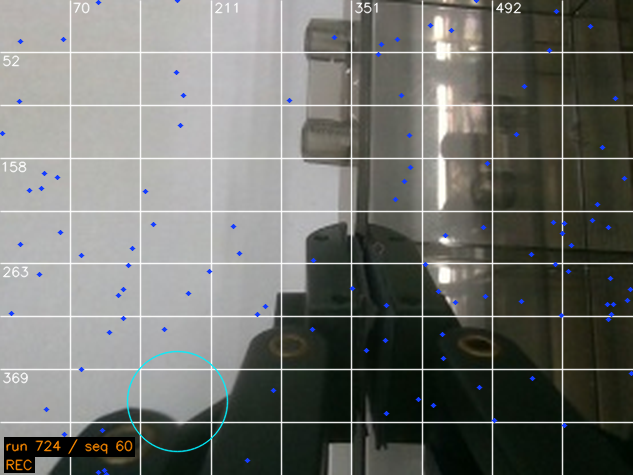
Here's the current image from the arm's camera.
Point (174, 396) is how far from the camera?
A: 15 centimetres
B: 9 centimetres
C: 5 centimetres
A
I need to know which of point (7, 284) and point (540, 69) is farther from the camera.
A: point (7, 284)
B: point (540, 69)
B
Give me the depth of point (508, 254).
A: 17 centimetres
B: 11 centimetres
A
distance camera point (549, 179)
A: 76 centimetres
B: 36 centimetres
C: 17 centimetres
C
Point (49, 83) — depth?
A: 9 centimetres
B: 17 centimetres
B
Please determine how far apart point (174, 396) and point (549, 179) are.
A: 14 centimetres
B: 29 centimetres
A
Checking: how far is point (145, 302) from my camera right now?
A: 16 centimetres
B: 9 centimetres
A
